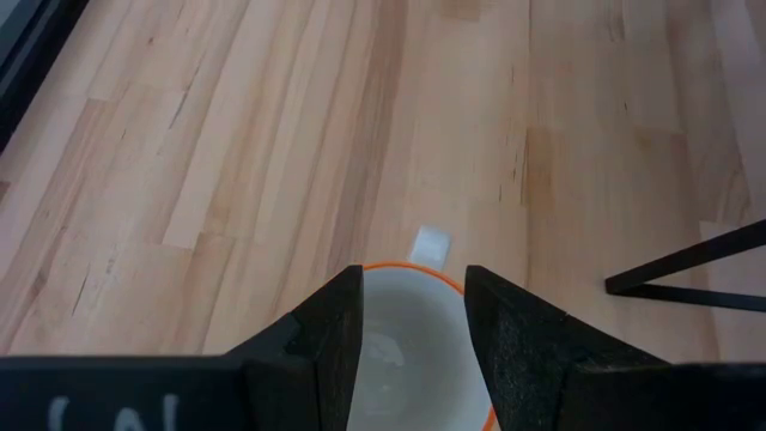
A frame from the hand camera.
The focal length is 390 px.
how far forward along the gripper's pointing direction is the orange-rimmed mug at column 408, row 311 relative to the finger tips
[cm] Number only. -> 4.9
